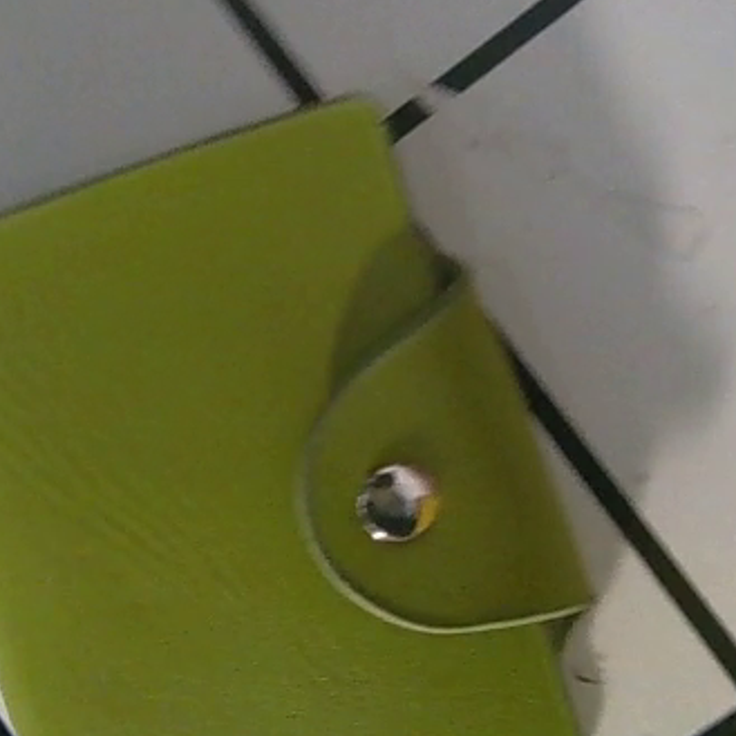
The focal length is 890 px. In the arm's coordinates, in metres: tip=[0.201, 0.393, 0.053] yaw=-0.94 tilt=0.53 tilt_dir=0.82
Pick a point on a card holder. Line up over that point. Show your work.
Card holder: pixel (274, 573)
Spot straight below the gripper: (356, 605)
Offset right in the picture ~ -0.011 m
Offset up in the picture ~ 0.004 m
Picture right, in the arm's axes = (cos(yaw), sin(yaw)) = (cos(-0.94), sin(-0.94)) = (0.590, -0.808)
Picture up, in the arm's axes = (-sin(yaw), cos(yaw)) = (0.808, 0.590)
Move = offset right * picture right + offset up * picture up = -0.011 * (0.590, -0.808) + 0.004 * (0.808, 0.590) = (-0.003, 0.011) m
Target = tip + move = (0.201, 0.393) + (-0.003, 0.011) = (0.198, 0.404) m
Distance to move = sqrt((-0.003)**2 + 0.011**2) = 0.011 m
Lined up before the move (within 0.02 m)? 0.011 < 0.02, so yes
